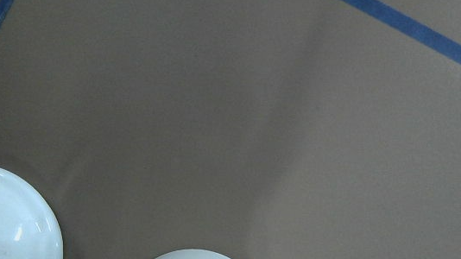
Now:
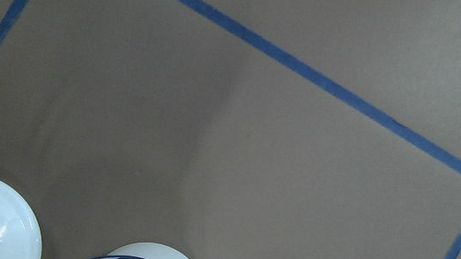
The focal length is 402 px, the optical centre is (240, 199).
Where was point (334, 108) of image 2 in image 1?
[433, 66]
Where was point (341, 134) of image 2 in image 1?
[443, 100]
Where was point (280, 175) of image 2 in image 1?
[360, 158]
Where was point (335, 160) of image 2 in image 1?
[435, 135]
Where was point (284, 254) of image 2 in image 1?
out of view
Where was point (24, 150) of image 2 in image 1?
[41, 136]
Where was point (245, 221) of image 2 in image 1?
[315, 218]
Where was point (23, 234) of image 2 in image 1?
[41, 238]
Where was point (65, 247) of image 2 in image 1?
[92, 253]
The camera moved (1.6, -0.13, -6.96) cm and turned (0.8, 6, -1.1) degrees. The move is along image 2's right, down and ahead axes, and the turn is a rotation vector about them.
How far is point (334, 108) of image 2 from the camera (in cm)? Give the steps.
Match in image 1: (433, 66)
Lens distortion: small
Corrected for the turn = (433, 66) rotated by (-0.8, -6, 1.1) degrees = (385, 81)
Disparity in x = 385 − 334 = 51 px
Pixels from centre = 385 − 240 = 145 px
Depth = (focal length × move right − pixels from centre × move ahead) / disparity = (402 × 1.6 − 145 × (-6.96)) / 51 = (643.2 − (-1009.2)) / 51 = 1652.4 / 51 = 32.4 cm
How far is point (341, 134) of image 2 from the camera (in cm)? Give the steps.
Match in image 1: (443, 100)
Lens distortion: small
Corrected for the turn = (443, 100) rotated by (-0.8, -6, 1.1) degrees = (394, 114)
Disparity in x = 394 − 341 = 53 px
Pixels from centre = 394 − 240 = 154 px
Depth = (focal length × move right − pixels from centre × move ahead) / disparity = (402 × 1.6 − 154 × (-6.96)) / 53 = (643.2 − (-1071.84)) / 53 = 1715.04 / 53 = 32.4 cm
